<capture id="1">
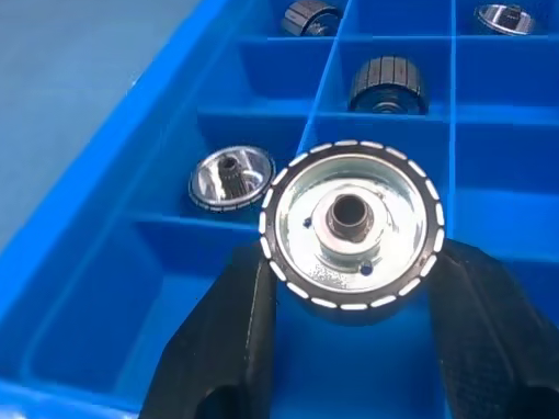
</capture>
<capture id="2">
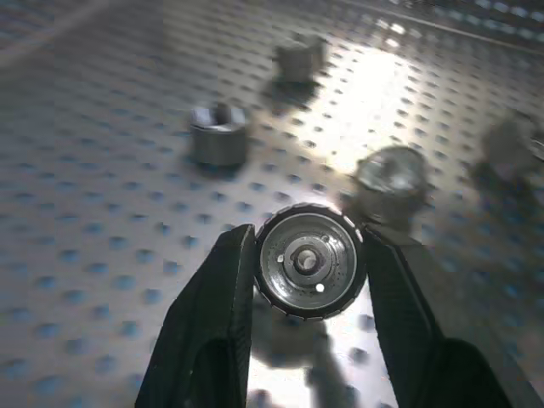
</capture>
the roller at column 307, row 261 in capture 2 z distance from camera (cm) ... 10.8
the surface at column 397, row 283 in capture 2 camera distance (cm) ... 7.3
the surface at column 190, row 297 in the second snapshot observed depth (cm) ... 7.0
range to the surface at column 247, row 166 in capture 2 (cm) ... 18.9
